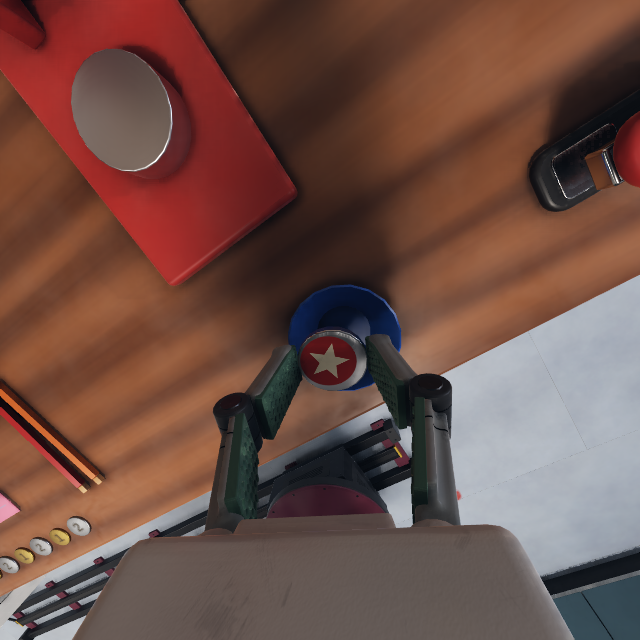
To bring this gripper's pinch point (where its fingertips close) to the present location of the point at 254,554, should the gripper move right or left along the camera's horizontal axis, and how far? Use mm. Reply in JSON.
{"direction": "left", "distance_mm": 19}

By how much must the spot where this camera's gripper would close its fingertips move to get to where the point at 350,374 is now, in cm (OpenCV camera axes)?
(1.1, 0.6, 0.7)

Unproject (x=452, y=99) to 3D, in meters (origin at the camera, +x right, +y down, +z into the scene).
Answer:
(0.077, -0.128, 0.159)

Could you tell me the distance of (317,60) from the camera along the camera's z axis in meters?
0.16

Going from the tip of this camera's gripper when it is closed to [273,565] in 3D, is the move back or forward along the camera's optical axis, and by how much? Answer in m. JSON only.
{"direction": "back", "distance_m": 0.108}

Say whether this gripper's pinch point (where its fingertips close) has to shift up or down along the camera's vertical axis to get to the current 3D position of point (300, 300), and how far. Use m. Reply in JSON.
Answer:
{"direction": "up", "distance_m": 0.041}

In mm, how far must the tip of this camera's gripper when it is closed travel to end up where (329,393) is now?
71

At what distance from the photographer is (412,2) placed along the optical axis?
14.8 centimetres

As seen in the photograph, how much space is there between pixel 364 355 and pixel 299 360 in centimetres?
3.8

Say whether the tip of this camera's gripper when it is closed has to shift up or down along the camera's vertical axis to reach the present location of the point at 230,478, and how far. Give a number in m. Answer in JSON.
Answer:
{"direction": "down", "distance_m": 0.022}

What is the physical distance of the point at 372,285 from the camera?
19.2 centimetres

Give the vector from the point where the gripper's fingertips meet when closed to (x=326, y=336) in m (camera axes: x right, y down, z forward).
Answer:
(-0.003, -0.017, -0.001)

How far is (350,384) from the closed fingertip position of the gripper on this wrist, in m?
0.02

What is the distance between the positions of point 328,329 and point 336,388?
0.130 feet

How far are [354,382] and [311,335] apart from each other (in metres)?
0.04

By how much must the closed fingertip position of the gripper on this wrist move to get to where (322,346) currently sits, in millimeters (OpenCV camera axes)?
(-6, -11, 1)

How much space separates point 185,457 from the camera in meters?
0.25

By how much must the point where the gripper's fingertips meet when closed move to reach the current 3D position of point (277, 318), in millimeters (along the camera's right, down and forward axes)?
(-39, -28, 49)

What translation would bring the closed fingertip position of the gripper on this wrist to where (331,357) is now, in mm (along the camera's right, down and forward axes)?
(0, -5, 3)

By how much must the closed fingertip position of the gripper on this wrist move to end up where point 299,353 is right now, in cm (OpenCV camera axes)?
(-1.9, -0.7, 0.4)
